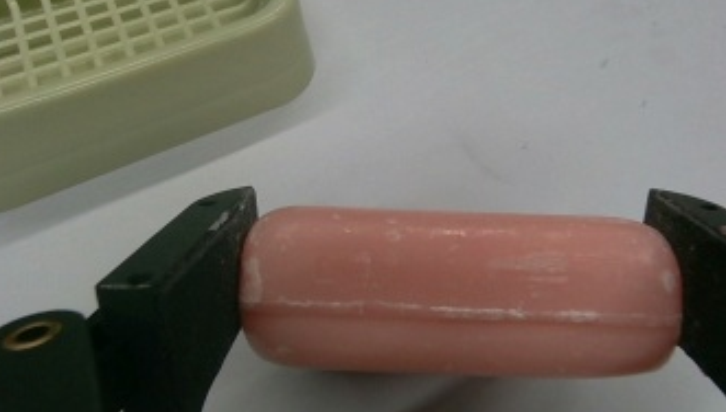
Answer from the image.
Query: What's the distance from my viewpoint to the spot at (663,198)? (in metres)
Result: About 0.08 metres.
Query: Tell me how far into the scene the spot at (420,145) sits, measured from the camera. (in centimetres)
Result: Looks like 16 centimetres.
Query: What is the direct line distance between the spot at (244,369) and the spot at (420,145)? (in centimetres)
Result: They're about 9 centimetres apart.
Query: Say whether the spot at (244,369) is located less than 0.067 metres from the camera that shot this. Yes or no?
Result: No.
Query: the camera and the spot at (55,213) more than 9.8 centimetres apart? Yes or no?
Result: Yes.
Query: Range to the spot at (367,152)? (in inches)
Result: About 6 inches from the camera.
